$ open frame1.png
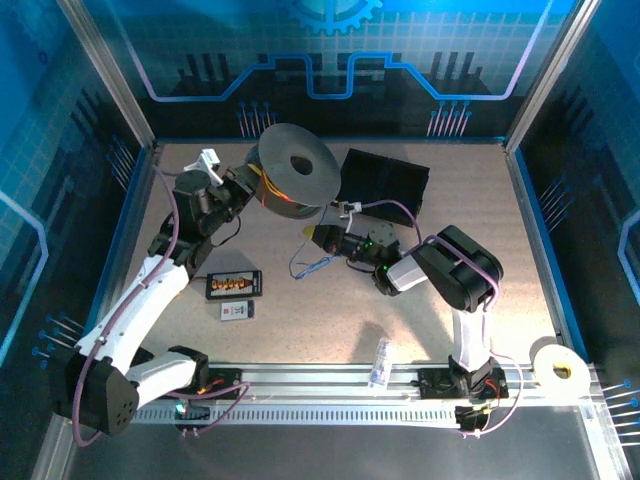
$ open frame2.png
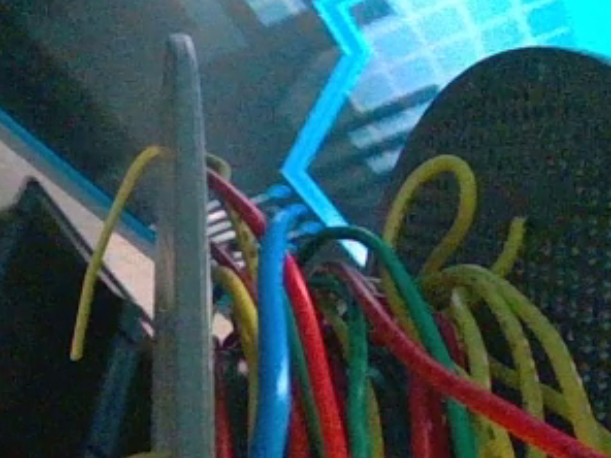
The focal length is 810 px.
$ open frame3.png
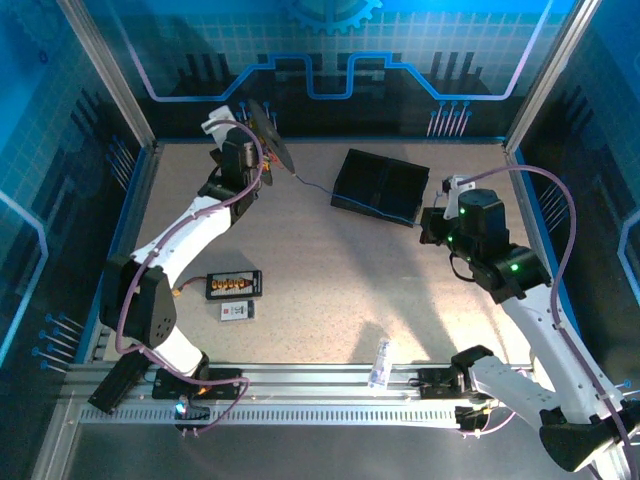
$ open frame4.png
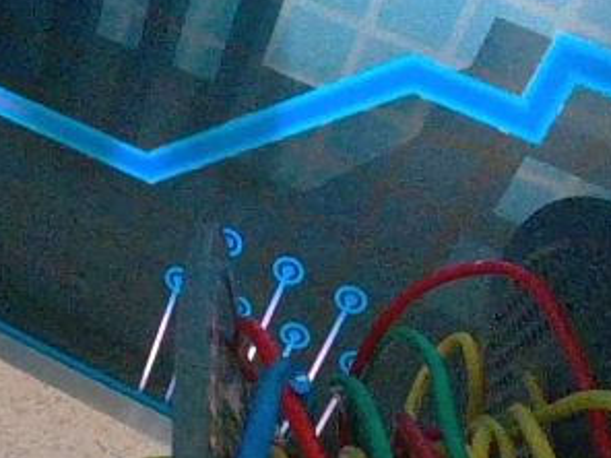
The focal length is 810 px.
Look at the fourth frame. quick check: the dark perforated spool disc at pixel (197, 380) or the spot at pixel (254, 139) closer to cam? the dark perforated spool disc at pixel (197, 380)
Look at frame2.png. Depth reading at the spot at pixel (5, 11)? roughly 54.0cm
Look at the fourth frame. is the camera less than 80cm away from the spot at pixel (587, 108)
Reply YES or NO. YES
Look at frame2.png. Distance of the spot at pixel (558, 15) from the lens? roughly 62.5cm
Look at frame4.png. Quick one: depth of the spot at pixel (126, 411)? roughly 48.7cm
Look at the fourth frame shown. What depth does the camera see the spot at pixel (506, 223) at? roughly 39.9cm
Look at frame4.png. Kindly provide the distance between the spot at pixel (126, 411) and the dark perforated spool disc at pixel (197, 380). roughly 42.5cm
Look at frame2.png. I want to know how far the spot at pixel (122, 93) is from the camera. roughly 62.3cm
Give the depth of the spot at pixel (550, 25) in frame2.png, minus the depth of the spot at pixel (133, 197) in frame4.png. 18.7cm
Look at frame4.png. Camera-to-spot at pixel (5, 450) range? roughly 43.2cm
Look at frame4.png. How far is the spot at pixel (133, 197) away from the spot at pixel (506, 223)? roughly 19.7cm
